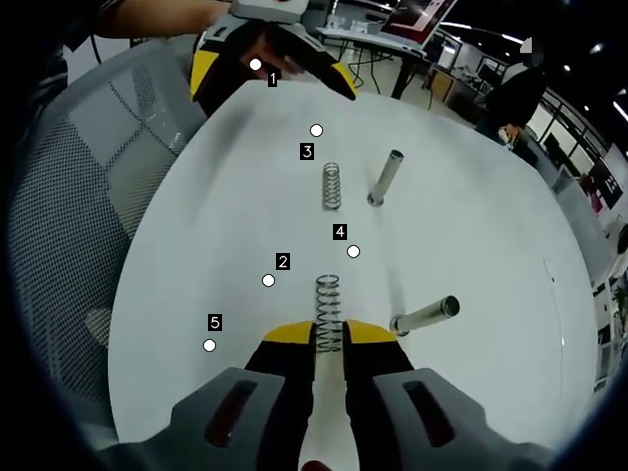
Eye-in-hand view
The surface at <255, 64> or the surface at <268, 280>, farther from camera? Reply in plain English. As for the surface at <255, 64> and the surface at <268, 280>, the farther away is the surface at <255, 64>.
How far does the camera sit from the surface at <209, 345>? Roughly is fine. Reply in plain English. From where the picture was taken, the surface at <209, 345> is about 10 cm away.
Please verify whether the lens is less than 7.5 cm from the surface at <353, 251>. No.
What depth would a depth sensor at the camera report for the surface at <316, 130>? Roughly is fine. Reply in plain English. The surface at <316, 130> lies at roughly 26 cm from the camera.
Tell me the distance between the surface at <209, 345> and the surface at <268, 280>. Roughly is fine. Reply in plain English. The surface at <209, 345> and the surface at <268, 280> sit about 6 cm from each other.
